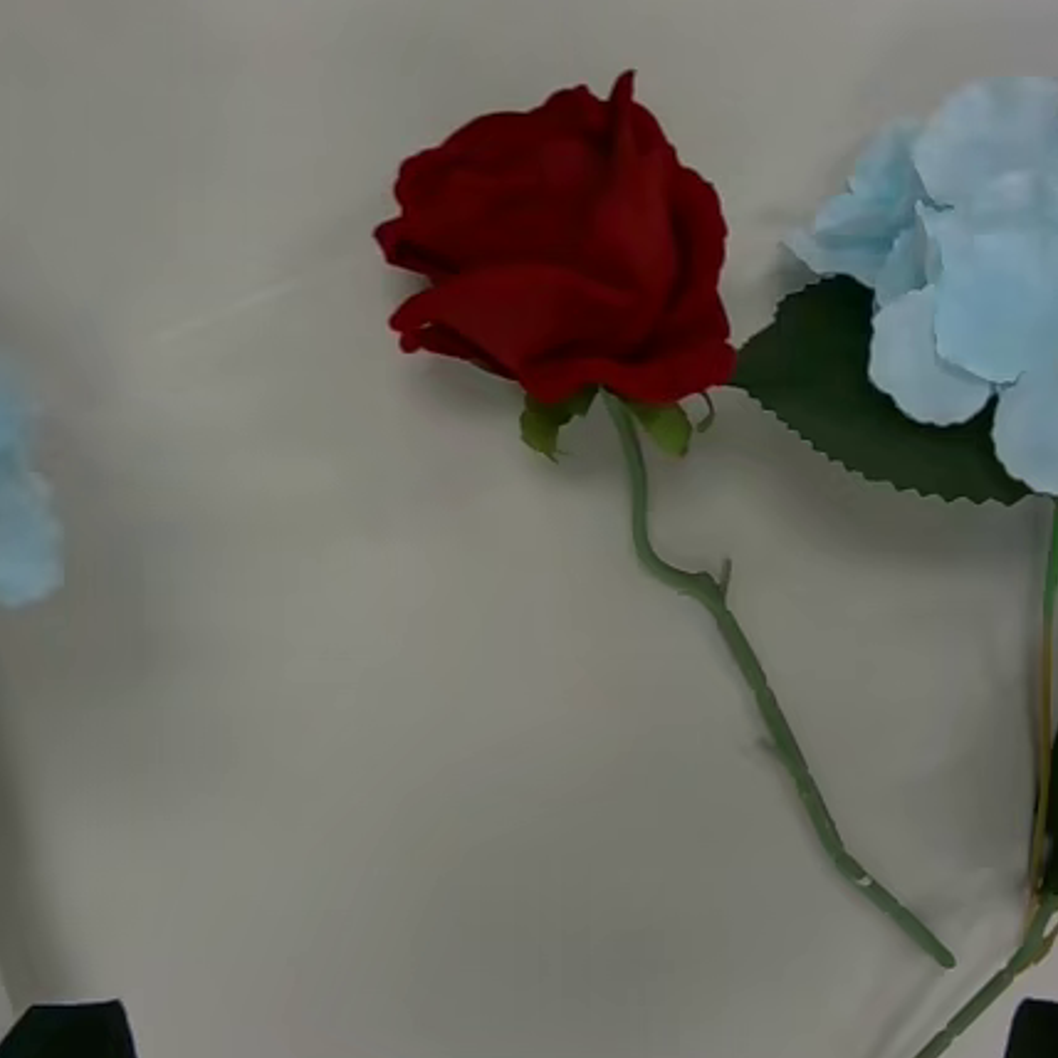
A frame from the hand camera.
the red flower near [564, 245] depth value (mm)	210
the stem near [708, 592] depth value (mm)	295
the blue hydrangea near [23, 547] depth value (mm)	238
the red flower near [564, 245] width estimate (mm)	78
